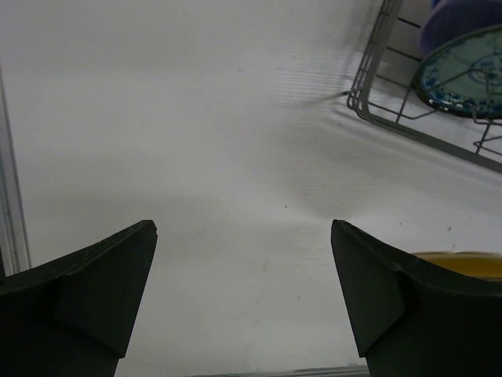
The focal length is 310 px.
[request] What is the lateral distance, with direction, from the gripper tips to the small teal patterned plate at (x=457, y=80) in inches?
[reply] right: 8.6 in
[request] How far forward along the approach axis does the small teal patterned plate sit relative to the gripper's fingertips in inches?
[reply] 8.1 in
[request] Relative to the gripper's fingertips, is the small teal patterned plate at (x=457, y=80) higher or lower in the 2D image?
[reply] higher
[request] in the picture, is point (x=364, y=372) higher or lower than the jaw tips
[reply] lower
